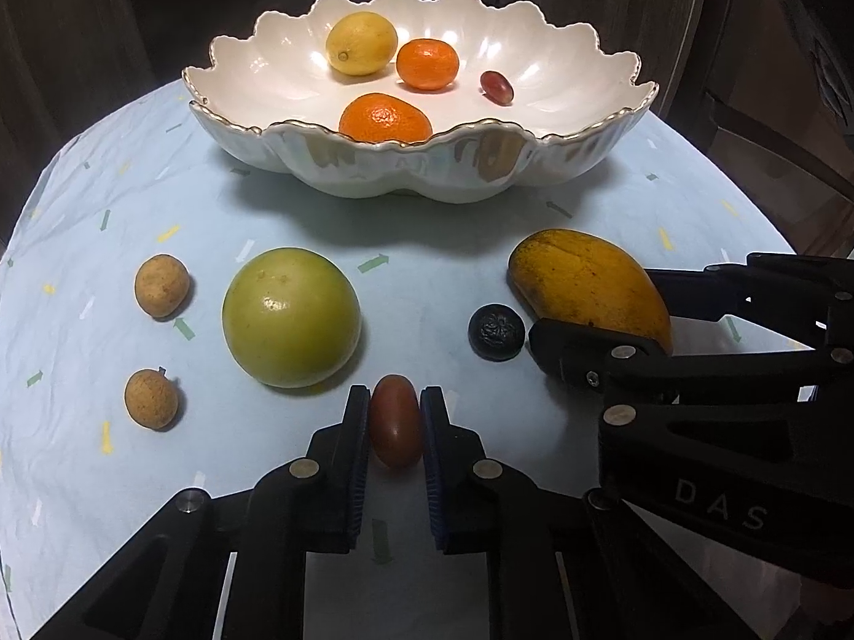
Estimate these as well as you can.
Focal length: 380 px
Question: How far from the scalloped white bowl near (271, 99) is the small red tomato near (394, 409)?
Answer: 0.221 metres

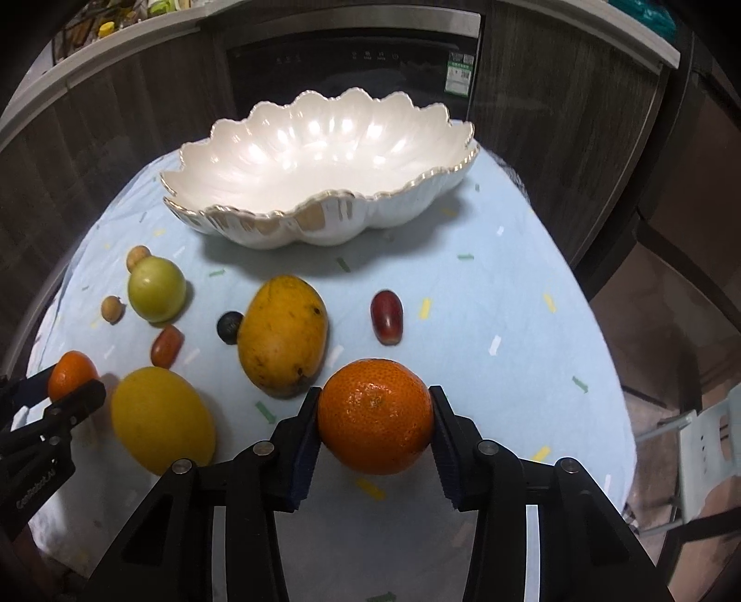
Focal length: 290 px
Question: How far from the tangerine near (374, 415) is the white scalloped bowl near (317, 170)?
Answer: 0.263 metres

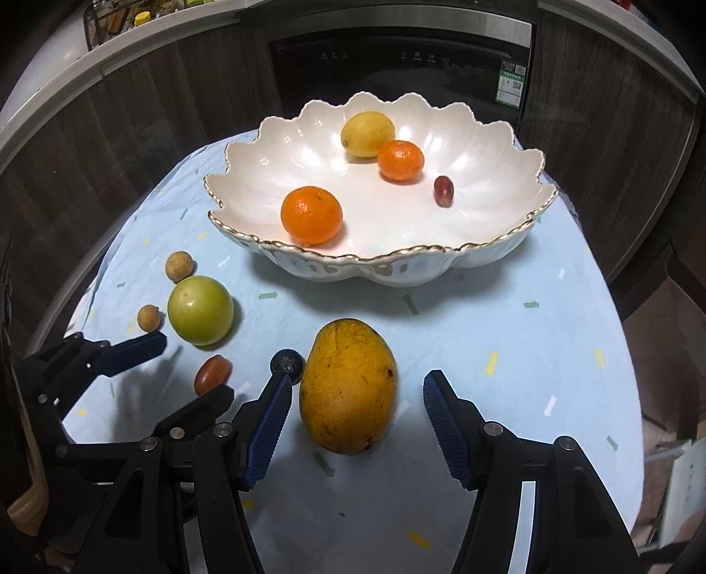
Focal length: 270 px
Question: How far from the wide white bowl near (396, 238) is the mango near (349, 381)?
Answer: 0.123 metres

